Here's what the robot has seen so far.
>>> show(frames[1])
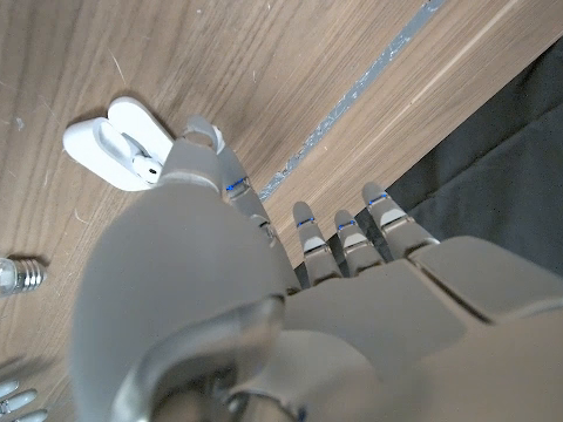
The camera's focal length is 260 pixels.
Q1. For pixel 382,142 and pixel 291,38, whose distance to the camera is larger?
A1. Pixel 382,142 is further away.

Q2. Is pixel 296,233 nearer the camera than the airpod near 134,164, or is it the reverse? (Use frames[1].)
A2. The airpod near 134,164, I think.

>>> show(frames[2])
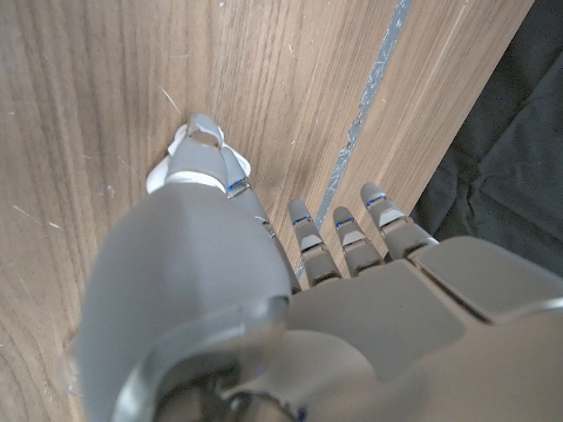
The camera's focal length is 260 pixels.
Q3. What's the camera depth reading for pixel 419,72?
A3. About 27.7 centimeters.

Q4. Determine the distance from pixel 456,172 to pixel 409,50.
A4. Estimated: 25.3 centimeters.

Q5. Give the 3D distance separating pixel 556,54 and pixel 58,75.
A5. Around 51.4 centimeters.

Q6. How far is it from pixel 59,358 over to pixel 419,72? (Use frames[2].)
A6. 40.2 centimeters or so.

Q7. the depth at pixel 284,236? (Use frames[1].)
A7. It's about 43.2 centimeters away.

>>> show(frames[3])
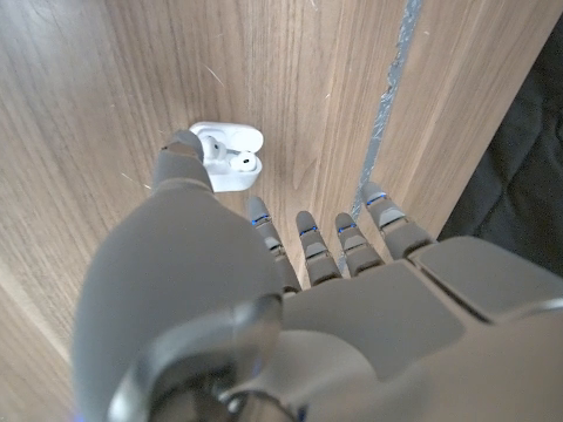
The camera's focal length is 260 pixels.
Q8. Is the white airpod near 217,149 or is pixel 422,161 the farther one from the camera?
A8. Pixel 422,161 is the farther one.

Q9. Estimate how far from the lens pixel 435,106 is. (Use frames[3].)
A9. It's about 31.5 centimeters away.

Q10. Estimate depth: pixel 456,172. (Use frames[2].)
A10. Around 42.5 centimeters.

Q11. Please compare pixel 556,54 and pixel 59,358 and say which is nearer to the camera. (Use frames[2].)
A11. Pixel 59,358 is in front.

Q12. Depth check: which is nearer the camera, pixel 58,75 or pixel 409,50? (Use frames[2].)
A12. It's pixel 58,75.

